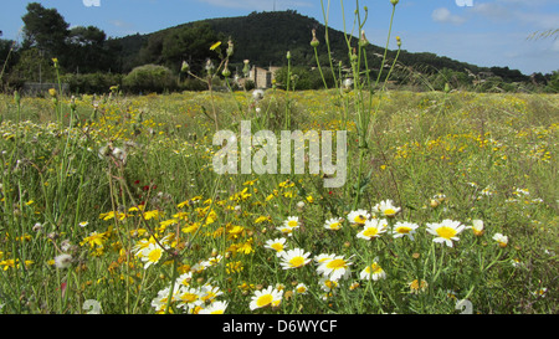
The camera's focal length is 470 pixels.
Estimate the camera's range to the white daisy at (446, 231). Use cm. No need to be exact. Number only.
63
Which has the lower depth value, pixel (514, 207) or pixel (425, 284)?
pixel (425, 284)
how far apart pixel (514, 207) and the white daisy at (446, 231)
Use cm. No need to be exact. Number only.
18
